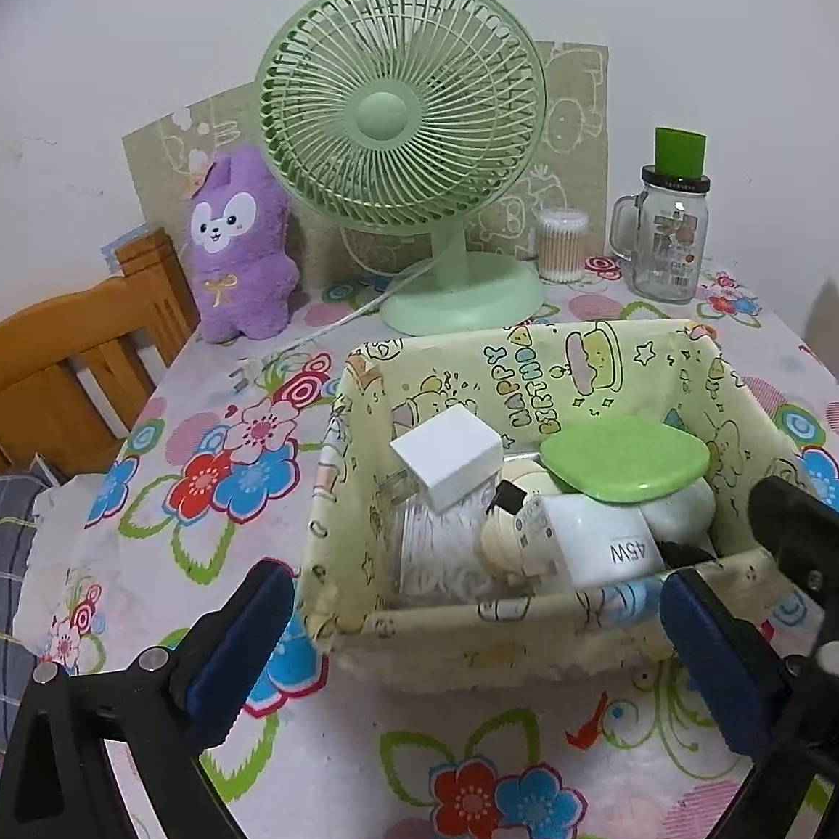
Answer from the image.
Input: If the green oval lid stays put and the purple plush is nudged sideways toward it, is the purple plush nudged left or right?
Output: right
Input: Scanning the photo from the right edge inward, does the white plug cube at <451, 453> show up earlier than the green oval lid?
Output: no
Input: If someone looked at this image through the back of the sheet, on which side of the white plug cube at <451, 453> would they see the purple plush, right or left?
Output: right
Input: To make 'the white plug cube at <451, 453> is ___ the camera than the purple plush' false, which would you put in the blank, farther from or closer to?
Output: farther from
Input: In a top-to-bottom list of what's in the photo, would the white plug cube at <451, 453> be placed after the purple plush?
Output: yes
